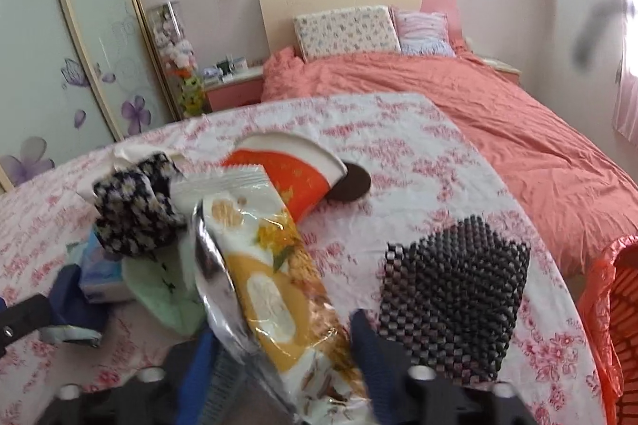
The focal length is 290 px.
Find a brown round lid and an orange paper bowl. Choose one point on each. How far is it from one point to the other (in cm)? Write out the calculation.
Brown round lid: pixel (353, 185), depth ≈ 20.1 cm
Orange paper bowl: pixel (289, 171), depth ≈ 17.7 cm
Gap across the image ≈ 4.6 cm
Depth gap = 20.1 − 17.7 = 2.4 cm
Total distance = √(gap across the image² + depth gap²) = √(4.6² + 2.4²) = 5.2 cm
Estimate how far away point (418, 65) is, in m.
1.340
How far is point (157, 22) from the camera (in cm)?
147.0
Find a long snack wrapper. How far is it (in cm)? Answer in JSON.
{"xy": [275, 299], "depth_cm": 10.9}
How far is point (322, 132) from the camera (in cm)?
29.6
